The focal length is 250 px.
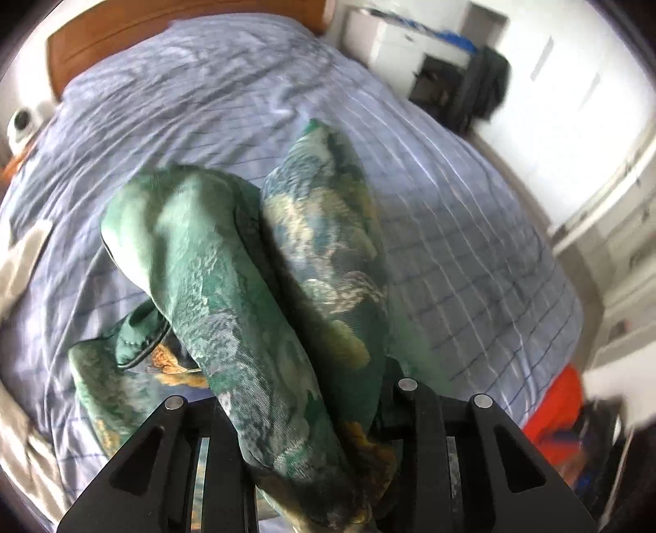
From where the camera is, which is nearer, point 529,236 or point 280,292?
point 280,292

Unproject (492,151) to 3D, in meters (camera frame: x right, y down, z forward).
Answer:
(1.461, -1.071, 1.698)

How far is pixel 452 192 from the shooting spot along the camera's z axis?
46.3 cm

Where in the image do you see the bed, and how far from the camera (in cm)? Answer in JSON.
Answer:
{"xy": [205, 102], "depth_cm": 51.3}

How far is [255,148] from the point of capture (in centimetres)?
43.5

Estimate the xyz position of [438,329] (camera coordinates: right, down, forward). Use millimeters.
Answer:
(140, 71, 290)

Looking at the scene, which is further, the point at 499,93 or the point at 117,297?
the point at 499,93

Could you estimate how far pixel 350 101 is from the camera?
600 mm

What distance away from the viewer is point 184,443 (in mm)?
51

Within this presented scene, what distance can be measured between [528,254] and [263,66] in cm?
102.3

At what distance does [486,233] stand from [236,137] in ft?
1.774

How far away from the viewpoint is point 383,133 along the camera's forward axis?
1.722ft

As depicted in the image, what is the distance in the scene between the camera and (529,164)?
1442 mm

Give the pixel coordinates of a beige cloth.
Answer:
[19, 262]

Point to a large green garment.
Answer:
(228,262)

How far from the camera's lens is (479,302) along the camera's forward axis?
31.9 centimetres

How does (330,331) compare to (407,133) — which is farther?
(407,133)

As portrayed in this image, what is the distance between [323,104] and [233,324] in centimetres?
66.9

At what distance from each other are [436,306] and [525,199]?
209.7cm

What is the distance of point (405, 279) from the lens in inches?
12.53
